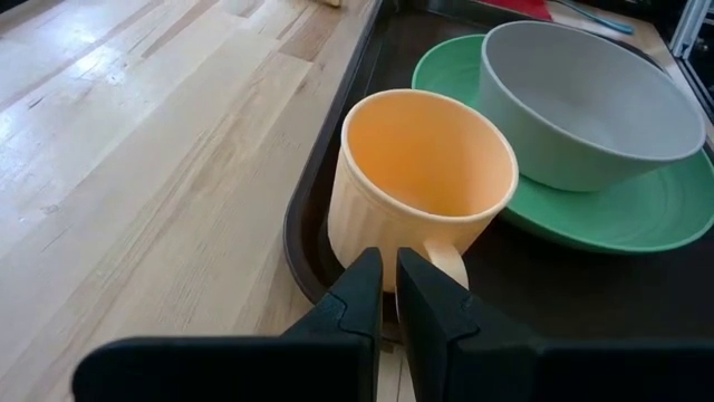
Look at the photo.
In gripper coordinates, how is the tray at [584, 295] offset from the fingertips?
Right 5.6 inches; down 3.4 inches; forward 4.4 inches
The gripper tips — how far from the cup at [427, 172]?
~4.9 inches
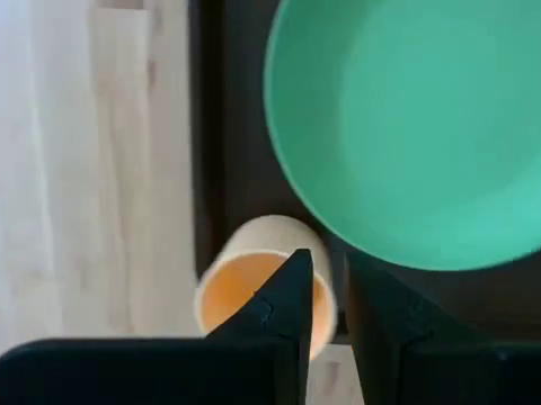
In gripper coordinates, how is the green plate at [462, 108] offset from the fingertips?
Right 4.3 inches; up 1.2 inches; forward 7.1 inches
The gripper tips — how far from the orange cup?
~5.0 inches
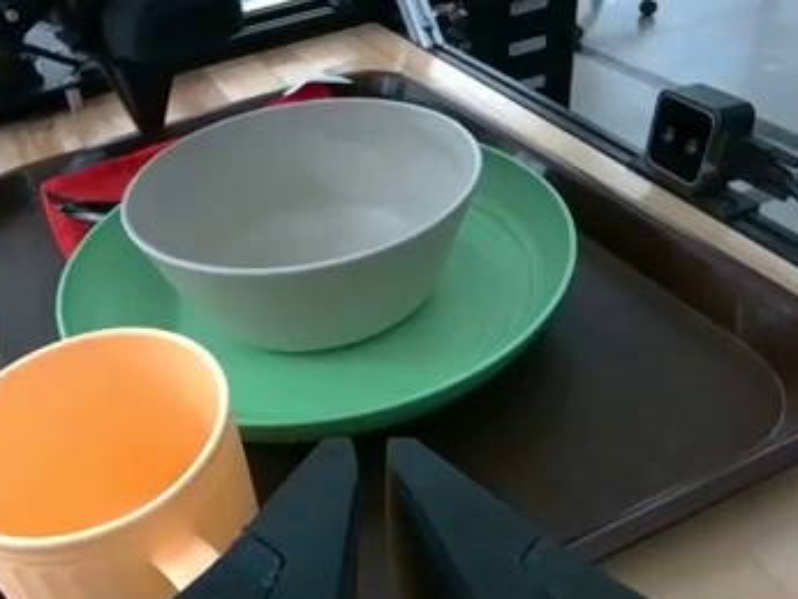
In gripper coordinates, how is the orange mug offset from the fingertips?
Left 3.4 inches; down 3.5 inches; forward 5.4 inches
The gripper tips — how far from the tray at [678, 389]?
~10.0 inches
